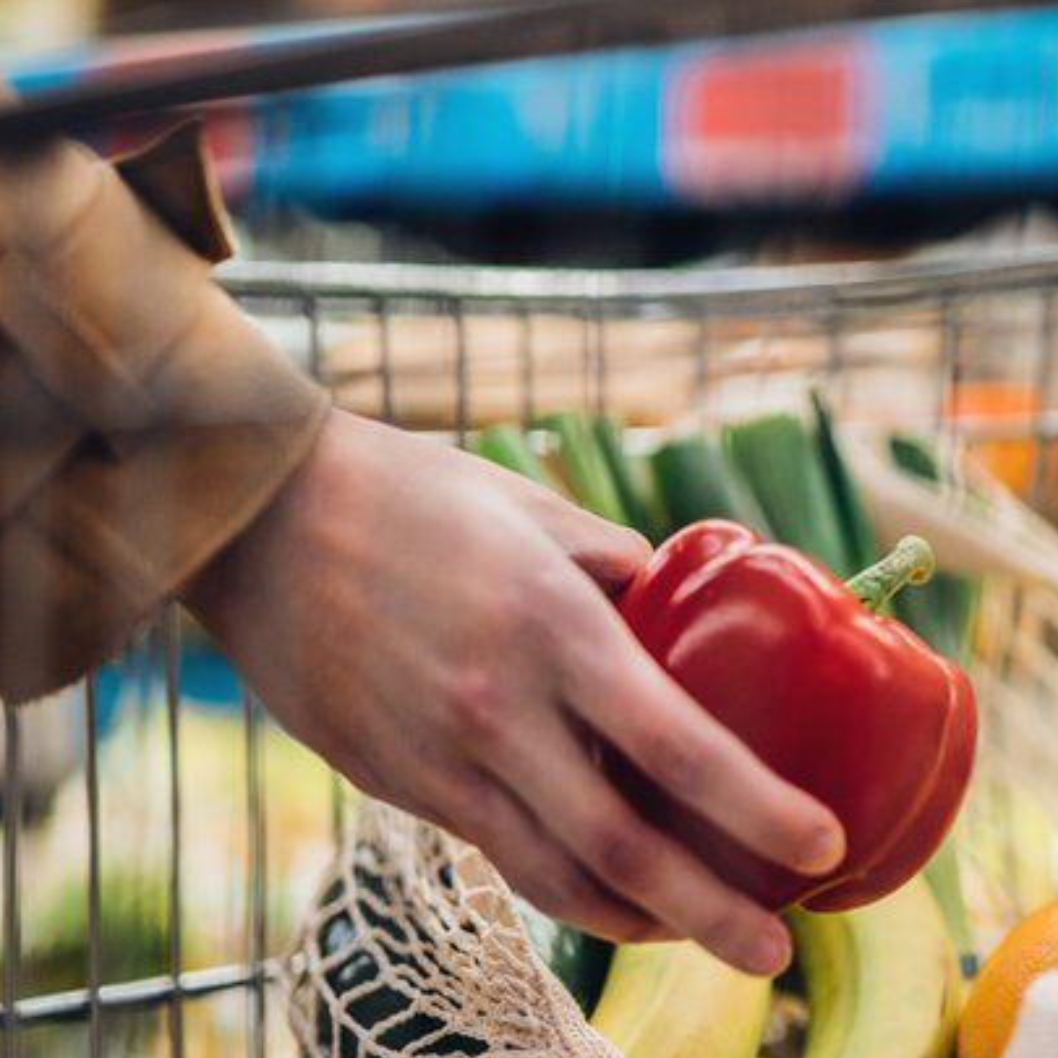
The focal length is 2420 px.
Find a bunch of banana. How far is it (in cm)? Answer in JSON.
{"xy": [845, 1048], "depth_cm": 62.2}
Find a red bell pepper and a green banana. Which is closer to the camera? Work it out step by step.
Red bell pepper: pixel (805, 704), depth: about 51.4 cm
Green banana: pixel (664, 1054), depth: about 59.7 cm
Depths: 51.4 < 59.7
Closer: red bell pepper
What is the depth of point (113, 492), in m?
0.42
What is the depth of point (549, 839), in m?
0.44
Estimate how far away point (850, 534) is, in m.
0.78
